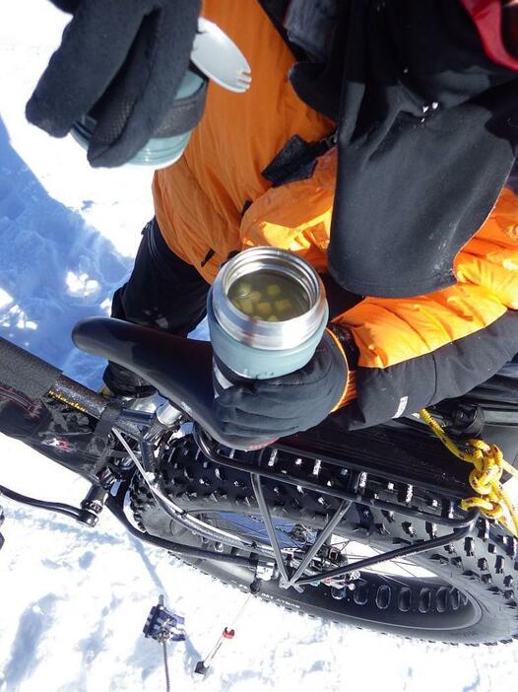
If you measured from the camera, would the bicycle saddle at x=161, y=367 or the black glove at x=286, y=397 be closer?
The black glove is closer to the camera.

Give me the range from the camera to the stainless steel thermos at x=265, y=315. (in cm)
Close to 73.9 cm.

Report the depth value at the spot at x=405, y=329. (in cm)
The depth is 89.1 cm.

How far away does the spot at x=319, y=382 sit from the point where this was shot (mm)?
Around 814 mm.

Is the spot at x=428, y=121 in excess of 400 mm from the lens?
yes

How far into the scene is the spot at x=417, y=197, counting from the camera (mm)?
810 mm from the camera.

